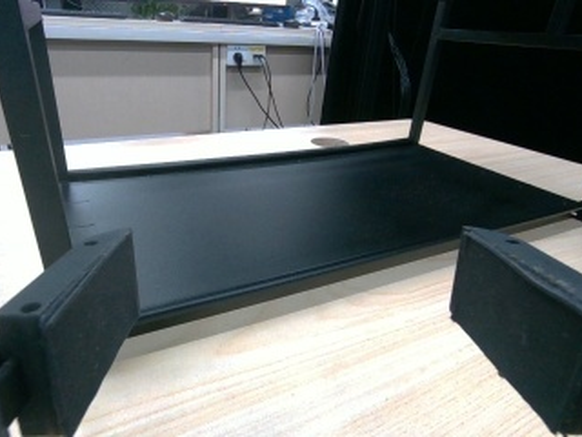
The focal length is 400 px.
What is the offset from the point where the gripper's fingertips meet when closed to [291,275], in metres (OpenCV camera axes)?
(-0.002, 0.033, 0.172)

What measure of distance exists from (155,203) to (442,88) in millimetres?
1224

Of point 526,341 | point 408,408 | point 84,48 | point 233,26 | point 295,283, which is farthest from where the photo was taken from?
point 233,26

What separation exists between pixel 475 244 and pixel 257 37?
1.581m

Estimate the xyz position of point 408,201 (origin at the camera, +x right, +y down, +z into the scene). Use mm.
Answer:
(127, -19, 441)

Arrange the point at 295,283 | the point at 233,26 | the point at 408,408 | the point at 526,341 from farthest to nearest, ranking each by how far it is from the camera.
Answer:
the point at 233,26, the point at 295,283, the point at 408,408, the point at 526,341

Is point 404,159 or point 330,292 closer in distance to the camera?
point 330,292

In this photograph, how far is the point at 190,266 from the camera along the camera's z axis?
295 millimetres

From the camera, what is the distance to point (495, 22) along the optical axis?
44.74 inches

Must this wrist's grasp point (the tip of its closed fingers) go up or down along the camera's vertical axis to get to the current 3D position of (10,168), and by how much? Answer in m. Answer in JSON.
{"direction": "up", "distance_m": 0.065}

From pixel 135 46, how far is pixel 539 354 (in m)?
1.507

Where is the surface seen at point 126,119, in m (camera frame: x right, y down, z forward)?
(-0.615, -0.370, 1.434)

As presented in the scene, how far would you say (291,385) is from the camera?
22.6 cm

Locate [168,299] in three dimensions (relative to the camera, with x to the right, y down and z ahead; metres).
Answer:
(-0.082, 0.054, 0.259)

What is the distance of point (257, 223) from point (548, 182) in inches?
17.40

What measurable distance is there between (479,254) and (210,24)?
5.676ft

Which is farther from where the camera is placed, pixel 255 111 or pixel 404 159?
pixel 255 111

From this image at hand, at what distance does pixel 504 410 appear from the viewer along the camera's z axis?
0.230 meters

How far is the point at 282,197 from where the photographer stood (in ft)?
1.350

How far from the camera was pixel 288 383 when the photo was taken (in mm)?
227

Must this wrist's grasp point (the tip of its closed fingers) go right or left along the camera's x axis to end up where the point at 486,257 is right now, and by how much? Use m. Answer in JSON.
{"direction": "right", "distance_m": 0.041}

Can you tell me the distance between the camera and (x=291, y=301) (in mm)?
287

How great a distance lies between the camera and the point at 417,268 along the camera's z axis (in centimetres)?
34.2

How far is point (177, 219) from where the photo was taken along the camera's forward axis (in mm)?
352

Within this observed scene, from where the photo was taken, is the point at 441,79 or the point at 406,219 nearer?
the point at 406,219

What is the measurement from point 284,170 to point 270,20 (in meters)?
1.585

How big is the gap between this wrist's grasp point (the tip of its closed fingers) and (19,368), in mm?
72
